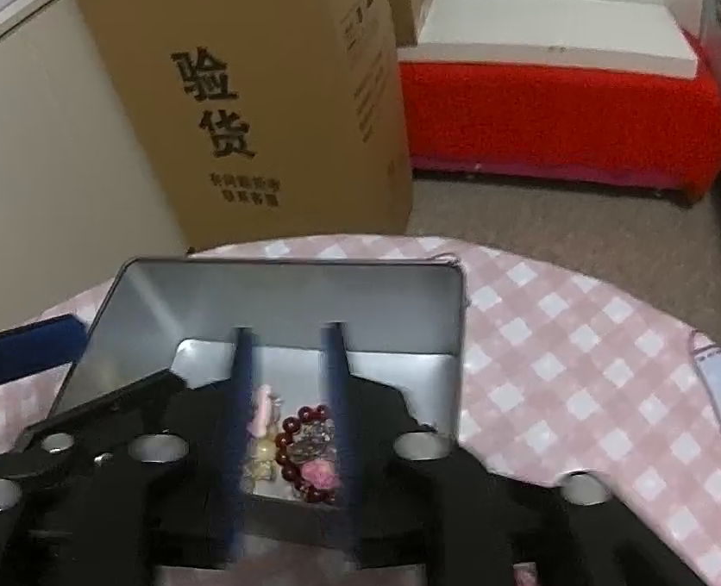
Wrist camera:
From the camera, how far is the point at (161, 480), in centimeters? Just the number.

7.0

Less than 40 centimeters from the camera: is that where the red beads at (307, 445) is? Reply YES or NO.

YES

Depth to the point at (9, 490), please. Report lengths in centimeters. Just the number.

6.2

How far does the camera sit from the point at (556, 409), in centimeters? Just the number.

22.1

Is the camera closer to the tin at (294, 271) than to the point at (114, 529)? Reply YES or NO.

NO

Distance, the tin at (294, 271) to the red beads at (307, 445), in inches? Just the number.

3.0

